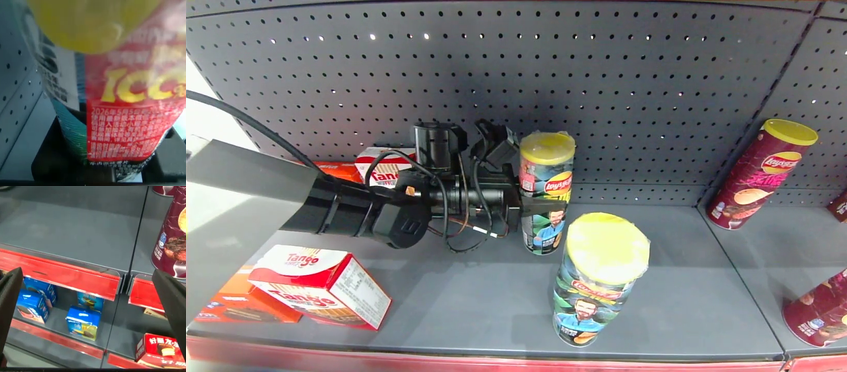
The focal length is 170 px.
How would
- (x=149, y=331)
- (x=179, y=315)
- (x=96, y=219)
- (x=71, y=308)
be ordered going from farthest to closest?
(x=149, y=331) → (x=71, y=308) → (x=96, y=219) → (x=179, y=315)

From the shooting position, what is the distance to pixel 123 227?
0.30 metres

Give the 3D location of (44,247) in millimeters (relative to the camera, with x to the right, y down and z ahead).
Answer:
(-80, -51, 268)

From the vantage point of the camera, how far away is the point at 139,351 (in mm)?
505

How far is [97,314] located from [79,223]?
278 millimetres

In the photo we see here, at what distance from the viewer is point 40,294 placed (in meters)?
0.54

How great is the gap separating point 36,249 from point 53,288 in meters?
0.32

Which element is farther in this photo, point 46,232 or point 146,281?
point 46,232

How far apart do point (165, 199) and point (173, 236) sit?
19.6cm

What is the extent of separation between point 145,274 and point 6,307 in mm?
189

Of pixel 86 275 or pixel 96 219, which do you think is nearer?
pixel 86 275

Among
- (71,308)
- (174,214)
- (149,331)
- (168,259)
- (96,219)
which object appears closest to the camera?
(174,214)

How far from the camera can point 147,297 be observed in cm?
24.1

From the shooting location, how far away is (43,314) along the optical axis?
21.05 inches

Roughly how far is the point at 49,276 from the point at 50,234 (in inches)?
2.94

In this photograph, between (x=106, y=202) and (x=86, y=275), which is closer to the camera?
(x=86, y=275)

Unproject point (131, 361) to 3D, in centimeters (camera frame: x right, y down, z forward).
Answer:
(11.6, 25.4, 52.8)

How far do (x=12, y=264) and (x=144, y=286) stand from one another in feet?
0.70

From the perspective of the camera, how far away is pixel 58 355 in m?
0.81

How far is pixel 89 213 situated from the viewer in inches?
12.71

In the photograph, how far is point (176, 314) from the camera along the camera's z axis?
98 millimetres

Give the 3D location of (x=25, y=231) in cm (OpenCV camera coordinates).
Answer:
(-12.3, -8.6, 29.4)

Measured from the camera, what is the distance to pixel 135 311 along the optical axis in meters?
0.62
